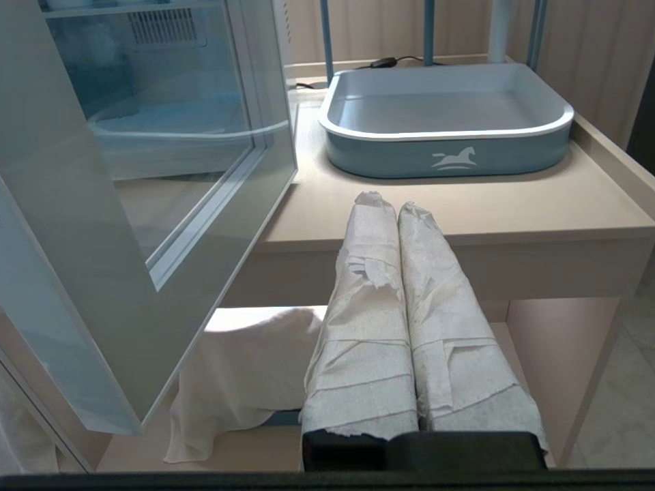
Of the pair the door near (55,226) and the white cloth near (247,368), the one farther out is the white cloth.
Of the surface at (149,329) and the blue-grey tray near (444,122), the more remote from the camera is the blue-grey tray near (444,122).
Between the surface at (41,25) and the surface at (189,398), the one that comes first in depth is the surface at (41,25).
